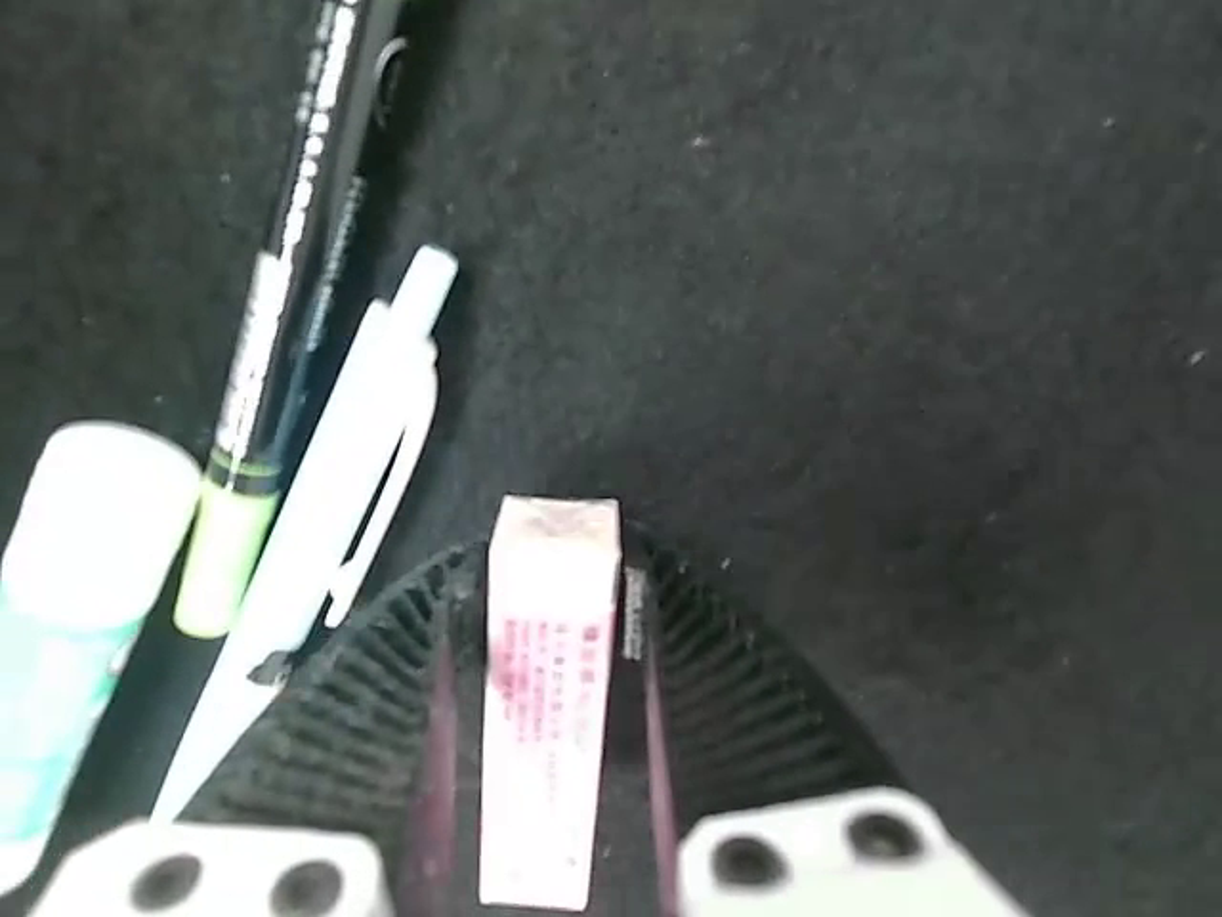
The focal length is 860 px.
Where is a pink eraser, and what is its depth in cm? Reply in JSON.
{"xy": [548, 709], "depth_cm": 12.5}
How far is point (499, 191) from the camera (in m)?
0.11
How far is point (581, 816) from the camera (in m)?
0.13
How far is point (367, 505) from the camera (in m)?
0.13
